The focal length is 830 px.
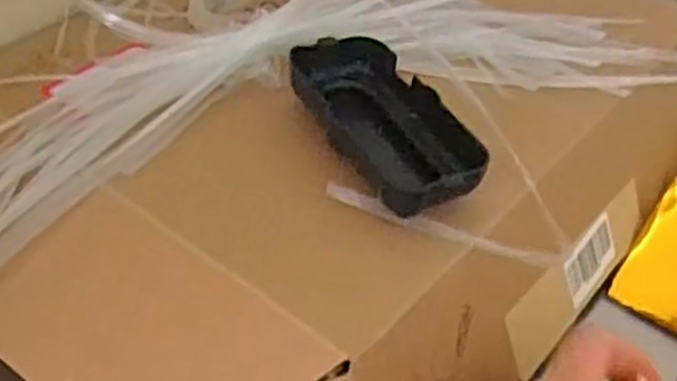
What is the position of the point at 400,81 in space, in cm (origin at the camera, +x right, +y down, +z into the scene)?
(2.9, -5.1, 39.9)

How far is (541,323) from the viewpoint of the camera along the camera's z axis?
39.2 cm

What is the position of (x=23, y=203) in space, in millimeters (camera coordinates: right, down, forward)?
(-135, 6, 352)

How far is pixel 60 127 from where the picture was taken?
1.228 ft

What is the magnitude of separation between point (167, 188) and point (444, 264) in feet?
0.403

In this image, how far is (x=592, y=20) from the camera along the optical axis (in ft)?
1.586

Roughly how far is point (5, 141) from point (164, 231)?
90mm

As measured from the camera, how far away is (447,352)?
0.344 meters

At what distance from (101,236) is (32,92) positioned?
0.324 ft

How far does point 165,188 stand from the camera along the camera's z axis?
1.169 feet

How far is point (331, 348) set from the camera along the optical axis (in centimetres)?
30.6

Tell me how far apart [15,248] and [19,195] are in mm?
26

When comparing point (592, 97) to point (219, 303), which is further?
point (592, 97)

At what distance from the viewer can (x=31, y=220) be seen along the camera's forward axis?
1.141 feet

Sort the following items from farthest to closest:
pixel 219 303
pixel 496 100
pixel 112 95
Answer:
pixel 496 100 > pixel 112 95 > pixel 219 303

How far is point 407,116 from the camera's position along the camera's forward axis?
0.389 metres

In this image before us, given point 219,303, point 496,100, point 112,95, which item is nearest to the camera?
point 219,303

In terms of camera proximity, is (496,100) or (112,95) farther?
(496,100)

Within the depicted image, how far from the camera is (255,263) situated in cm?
33.5

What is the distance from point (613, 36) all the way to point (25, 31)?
317 millimetres

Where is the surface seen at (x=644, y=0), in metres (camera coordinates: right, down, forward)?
(0.188, -0.115, 0.524)

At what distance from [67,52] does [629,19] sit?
1.040ft

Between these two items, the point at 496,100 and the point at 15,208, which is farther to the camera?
the point at 496,100
